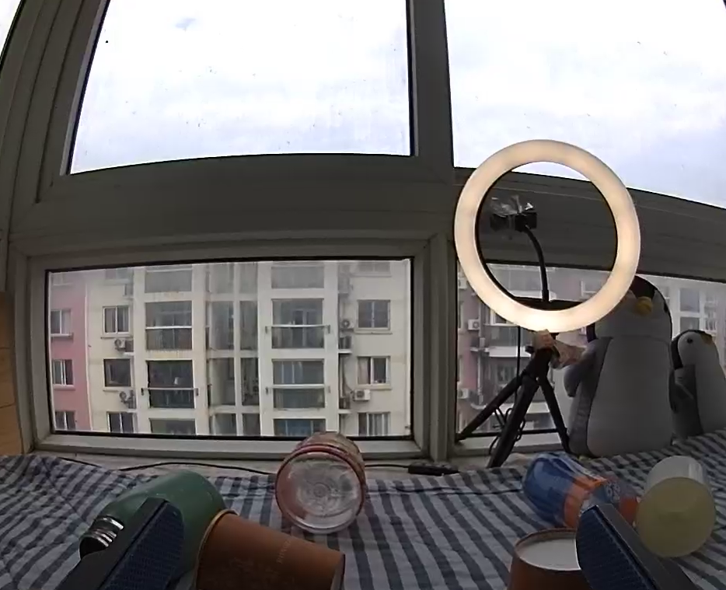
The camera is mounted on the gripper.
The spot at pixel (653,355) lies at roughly 0.63m from the camera.
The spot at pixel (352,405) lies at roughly 0.74m from the camera.
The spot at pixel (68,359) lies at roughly 0.71m from the camera.
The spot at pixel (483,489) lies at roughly 0.51m from the camera.
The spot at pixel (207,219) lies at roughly 0.68m from the camera.
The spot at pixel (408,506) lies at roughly 0.47m from the camera.
